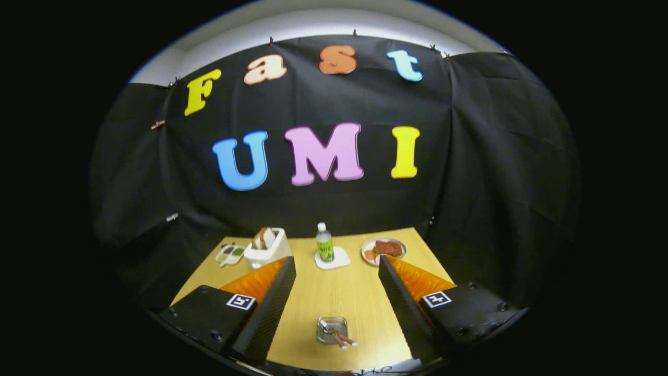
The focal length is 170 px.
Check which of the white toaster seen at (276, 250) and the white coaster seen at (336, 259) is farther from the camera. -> The white coaster.
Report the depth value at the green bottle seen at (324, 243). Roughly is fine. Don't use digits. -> Sixty-three centimetres.
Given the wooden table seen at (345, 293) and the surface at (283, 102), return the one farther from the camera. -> The surface at (283, 102).
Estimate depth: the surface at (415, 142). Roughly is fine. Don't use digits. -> Eighty centimetres.
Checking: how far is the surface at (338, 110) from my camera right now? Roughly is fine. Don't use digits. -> Seventy-two centimetres.
